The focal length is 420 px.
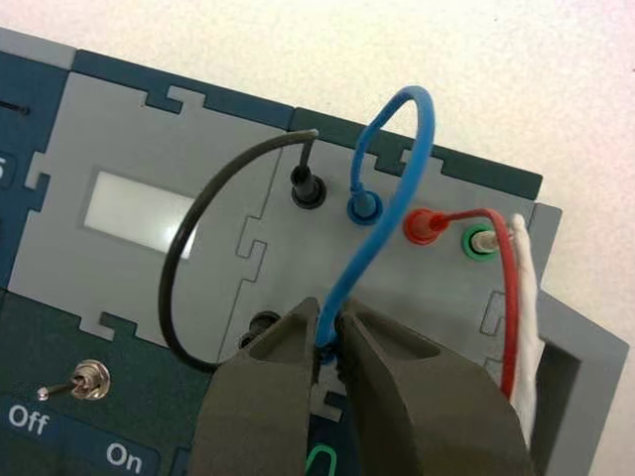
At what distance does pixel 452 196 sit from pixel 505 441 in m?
0.106

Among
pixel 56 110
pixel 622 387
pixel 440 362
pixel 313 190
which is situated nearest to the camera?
pixel 440 362

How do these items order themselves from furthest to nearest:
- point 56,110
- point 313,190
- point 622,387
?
point 622,387 > point 56,110 > point 313,190

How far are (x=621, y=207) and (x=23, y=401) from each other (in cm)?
31.8

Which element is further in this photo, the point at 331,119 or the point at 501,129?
the point at 501,129

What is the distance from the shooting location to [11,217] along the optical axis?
0.177m

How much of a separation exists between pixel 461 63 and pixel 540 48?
45 mm

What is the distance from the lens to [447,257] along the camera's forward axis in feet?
0.536

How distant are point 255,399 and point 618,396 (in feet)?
0.831

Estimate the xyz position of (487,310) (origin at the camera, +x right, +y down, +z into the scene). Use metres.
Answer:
(0.064, 0.028, 0.161)

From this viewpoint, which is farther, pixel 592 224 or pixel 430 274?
pixel 592 224

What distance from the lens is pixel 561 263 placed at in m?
0.244

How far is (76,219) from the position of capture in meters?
0.175

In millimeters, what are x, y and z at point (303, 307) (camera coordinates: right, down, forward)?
(-4, 20, 123)

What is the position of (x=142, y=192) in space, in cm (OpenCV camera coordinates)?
(-7.3, -1.9, 17.3)

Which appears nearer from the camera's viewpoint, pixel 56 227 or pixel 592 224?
pixel 56 227

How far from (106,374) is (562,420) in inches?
7.08

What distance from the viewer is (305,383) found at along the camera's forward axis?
0.259ft

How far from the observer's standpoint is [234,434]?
69mm

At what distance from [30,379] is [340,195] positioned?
154 mm

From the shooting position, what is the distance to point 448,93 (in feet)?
0.819

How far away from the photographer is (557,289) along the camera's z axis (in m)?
0.244

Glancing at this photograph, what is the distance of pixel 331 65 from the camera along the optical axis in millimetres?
255
